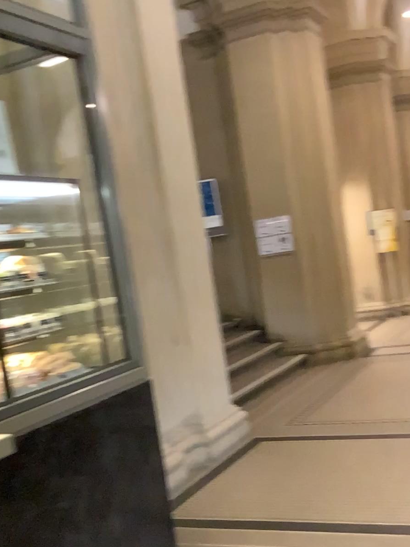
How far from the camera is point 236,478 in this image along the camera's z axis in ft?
15.1

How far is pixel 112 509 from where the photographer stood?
304 cm

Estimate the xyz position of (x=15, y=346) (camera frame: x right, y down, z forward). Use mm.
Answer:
(-835, 325, 3230)

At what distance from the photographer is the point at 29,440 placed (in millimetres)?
2629

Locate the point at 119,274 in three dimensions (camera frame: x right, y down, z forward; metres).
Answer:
(-0.40, 0.01, 3.45)

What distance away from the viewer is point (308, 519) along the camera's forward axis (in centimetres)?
376

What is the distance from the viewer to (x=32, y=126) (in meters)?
4.20

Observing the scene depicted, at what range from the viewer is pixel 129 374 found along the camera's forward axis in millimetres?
3293

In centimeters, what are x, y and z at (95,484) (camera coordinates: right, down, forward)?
(-45, 86, 295)

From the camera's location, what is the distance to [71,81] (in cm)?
428

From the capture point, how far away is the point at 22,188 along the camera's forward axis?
2.99 metres

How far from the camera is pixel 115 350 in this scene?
3695 millimetres
